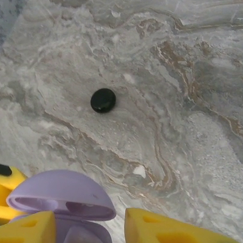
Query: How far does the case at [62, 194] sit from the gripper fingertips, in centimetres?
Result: 1.5 centimetres.
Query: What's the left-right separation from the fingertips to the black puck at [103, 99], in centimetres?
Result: Right: 3.1 centimetres.
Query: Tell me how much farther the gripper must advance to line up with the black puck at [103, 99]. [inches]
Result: 13.8 inches.
